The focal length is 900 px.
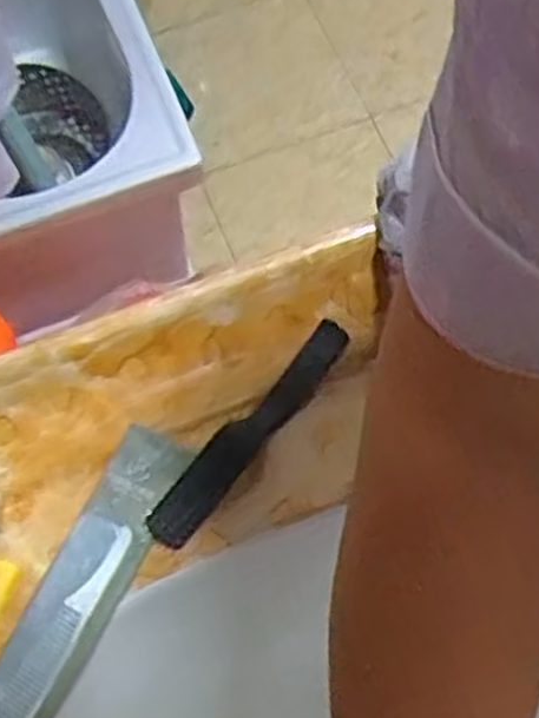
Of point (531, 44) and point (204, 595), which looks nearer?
point (531, 44)

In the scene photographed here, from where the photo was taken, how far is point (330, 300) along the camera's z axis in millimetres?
515

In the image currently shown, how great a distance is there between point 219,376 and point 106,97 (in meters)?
1.151

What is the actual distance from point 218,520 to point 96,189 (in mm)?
592

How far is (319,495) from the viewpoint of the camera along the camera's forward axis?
491mm

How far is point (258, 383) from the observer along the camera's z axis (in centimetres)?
51.9

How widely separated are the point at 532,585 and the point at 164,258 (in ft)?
3.155

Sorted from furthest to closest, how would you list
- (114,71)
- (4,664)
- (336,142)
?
(336,142)
(114,71)
(4,664)

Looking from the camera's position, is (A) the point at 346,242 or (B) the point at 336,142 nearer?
(A) the point at 346,242

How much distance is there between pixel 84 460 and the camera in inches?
19.75

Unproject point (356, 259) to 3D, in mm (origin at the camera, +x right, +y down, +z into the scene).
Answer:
(49, -53, 513)

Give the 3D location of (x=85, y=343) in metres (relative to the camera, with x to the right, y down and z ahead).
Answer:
(-0.097, -0.006, 0.489)

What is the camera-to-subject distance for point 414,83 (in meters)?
1.802

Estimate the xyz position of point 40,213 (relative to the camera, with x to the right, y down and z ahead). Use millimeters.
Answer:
(-242, -149, 1007)

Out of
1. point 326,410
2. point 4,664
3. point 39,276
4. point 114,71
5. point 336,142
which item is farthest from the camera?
point 336,142

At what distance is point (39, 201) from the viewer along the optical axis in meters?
1.002

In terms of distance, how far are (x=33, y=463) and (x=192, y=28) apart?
58.51 inches

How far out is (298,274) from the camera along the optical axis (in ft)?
1.663

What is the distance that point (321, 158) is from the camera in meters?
1.681

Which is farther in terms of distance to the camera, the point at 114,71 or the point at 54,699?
the point at 114,71

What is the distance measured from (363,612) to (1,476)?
265mm

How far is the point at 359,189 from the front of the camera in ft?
5.553

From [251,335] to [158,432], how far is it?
75 millimetres
